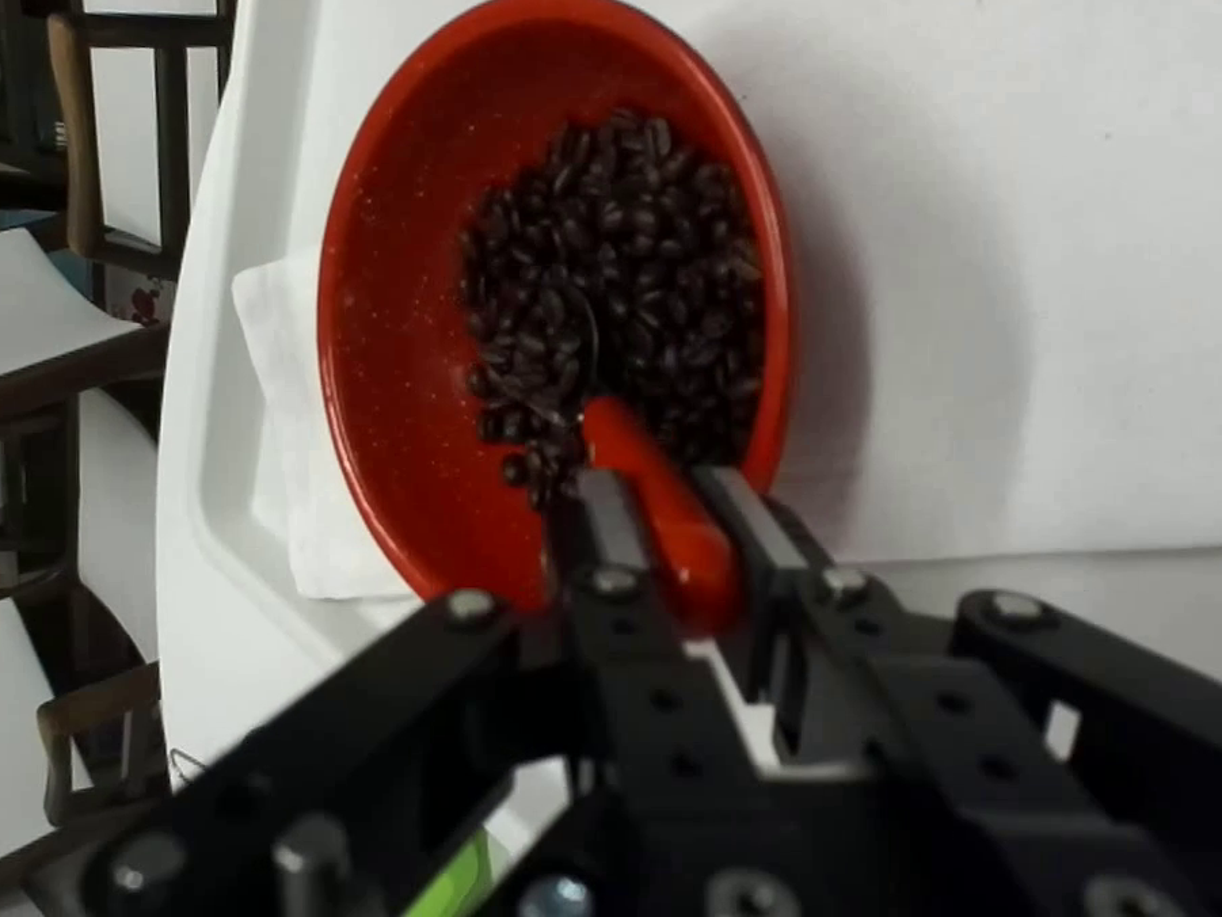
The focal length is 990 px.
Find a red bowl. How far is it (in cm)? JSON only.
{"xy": [545, 57], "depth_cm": 24.9}
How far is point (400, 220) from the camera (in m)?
0.300
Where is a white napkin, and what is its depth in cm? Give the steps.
Pixel: (341, 569)
Opposite edges: (265, 265), (355, 597)
Span in the image = √((355 - 265)² + (597 - 265)²) = 344 px
Real span ≈ 13.7 cm
Depth = focal length × real span / span in the image = 990 × 13.7 / 344 = 39.4 cm
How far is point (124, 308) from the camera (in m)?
1.697
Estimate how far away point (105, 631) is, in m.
1.630
